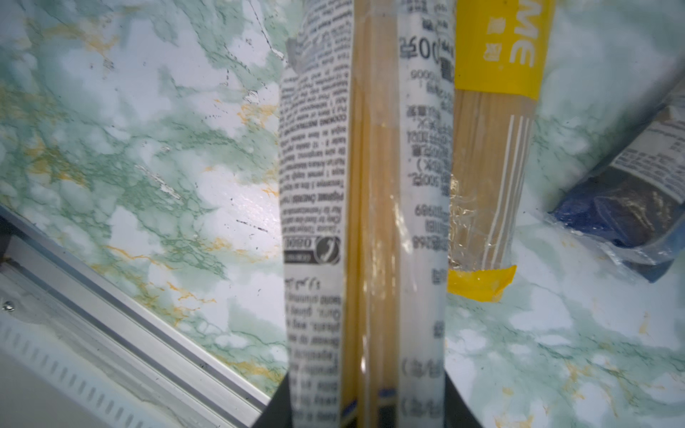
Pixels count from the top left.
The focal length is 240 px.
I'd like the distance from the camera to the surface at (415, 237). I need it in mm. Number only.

65

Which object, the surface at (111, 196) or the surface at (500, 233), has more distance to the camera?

surface at (111, 196)

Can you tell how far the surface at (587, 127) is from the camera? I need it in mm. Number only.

167

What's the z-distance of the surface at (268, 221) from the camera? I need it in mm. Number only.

196

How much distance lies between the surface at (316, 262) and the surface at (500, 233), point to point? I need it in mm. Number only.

128

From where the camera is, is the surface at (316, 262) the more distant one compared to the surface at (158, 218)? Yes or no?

No.

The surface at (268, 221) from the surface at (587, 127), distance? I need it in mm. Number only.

244

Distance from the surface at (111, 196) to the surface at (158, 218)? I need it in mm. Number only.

45

